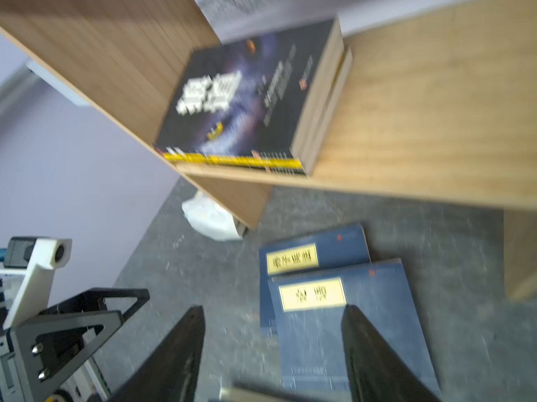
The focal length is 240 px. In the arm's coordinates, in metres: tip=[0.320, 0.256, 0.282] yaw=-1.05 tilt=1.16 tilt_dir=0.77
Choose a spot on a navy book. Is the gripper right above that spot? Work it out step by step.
Navy book: pixel (311, 297)
Where the gripper would land: (379, 349)
Error right in the image ≈ -0.069 m
Error up in the image ≈ 0.058 m
Image right, in the arm's axes = (cos(yaw), sin(yaw)) = (cos(-1.05), sin(-1.05)) = (0.498, -0.867)
Image up, in the arm's axes = (-sin(yaw), cos(yaw)) = (0.867, 0.498)
Move = error right × image right + error up × image up = -0.069 × (0.498, -0.867) + 0.058 × (0.867, 0.498) = (0.016, 0.089) m
New position = tip + move = (0.320, 0.256) + (0.016, 0.089) = (0.336, 0.345) m
Length of the move = √(0.016² + 0.089²) = 0.090 m
Lined up (within 0.02 m)? 0.090 ≥ 0.02, so no
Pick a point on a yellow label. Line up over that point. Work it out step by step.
Yellow label: pixel (297, 258)
Where the gripper would land: (379, 349)
Error right in the image ≈ -0.094 m
Error up in the image ≈ 0.121 m
Image right, in the arm's axes = (cos(yaw), sin(yaw)) = (cos(-1.05), sin(-1.05)) = (0.498, -0.867)
Image up, in the arm's axes = (-sin(yaw), cos(yaw)) = (0.867, 0.498)
Move = error right × image right + error up × image up = -0.094 × (0.498, -0.867) + 0.121 × (0.867, 0.498) = (0.058, 0.142) m
New position = tip + move = (0.320, 0.256) + (0.058, 0.142) = (0.378, 0.398) m
Length of the move = √(0.058² + 0.142²) = 0.153 m
Already lined up (within 0.02 m)? 0.153 ≥ 0.02, so no
